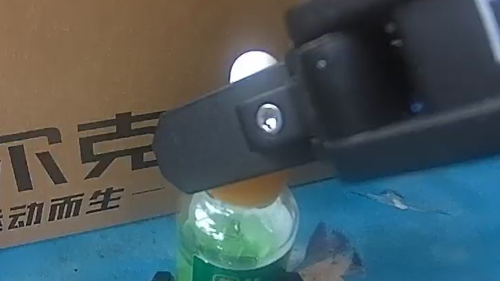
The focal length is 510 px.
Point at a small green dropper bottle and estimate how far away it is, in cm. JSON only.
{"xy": [238, 230], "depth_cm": 11.9}
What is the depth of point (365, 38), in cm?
7.3
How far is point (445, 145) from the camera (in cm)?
6.6
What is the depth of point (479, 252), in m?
0.211
